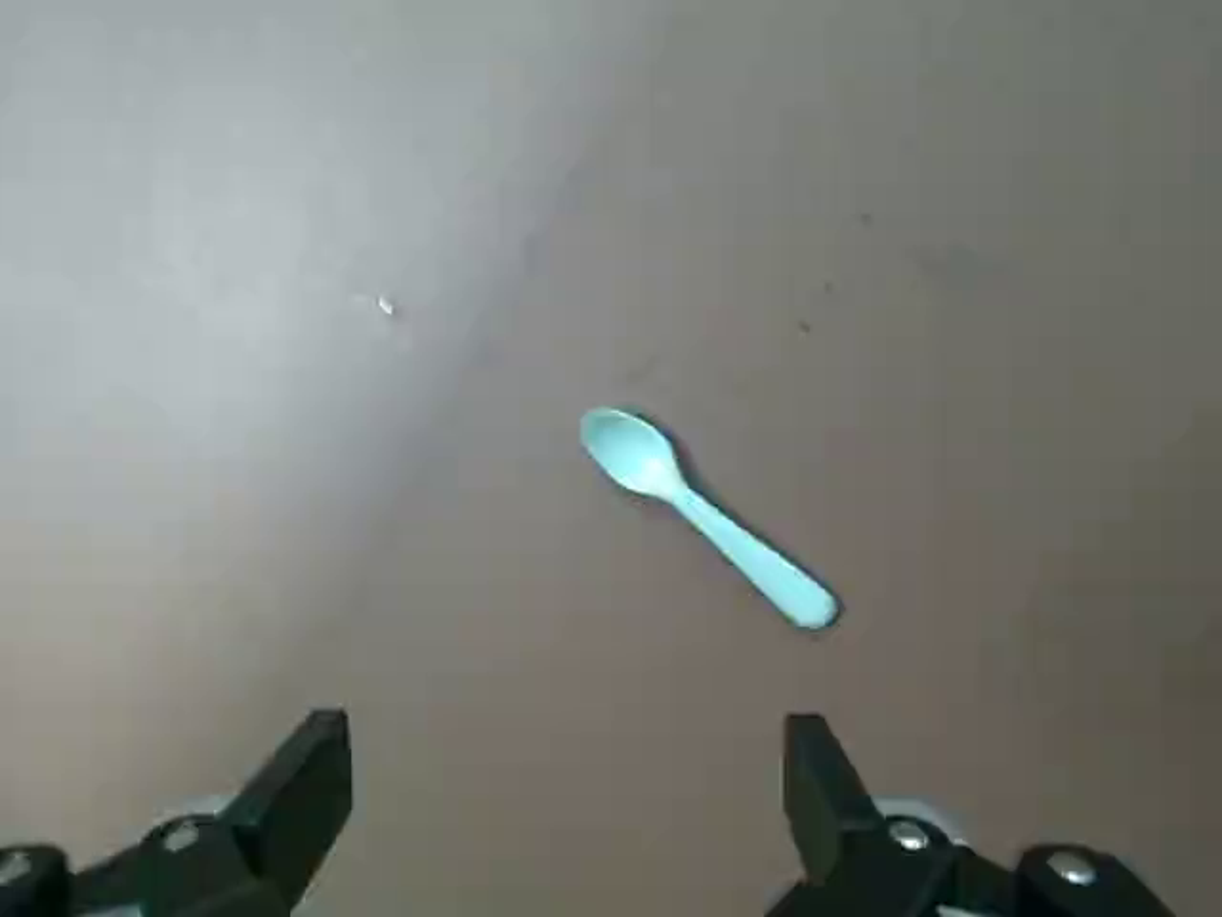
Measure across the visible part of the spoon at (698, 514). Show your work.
Real size ≈ 16.4 cm
Endpoints: (589, 410), (817, 628)
Size in pixels = √((817 − 589)² + (628 − 410)²) = 315 px
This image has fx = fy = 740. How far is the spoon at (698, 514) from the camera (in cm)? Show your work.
Depth = focal length × real size / size in pixels = 740 × 16.4 / 315 = 38.5 cm
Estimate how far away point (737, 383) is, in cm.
37.1
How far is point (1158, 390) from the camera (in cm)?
33.5
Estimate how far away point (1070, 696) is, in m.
0.368
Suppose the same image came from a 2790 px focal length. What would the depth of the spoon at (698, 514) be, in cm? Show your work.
Depth = focal length × real size / size in pixels = 2790 × 16.4 / 315 = 145.3 cm
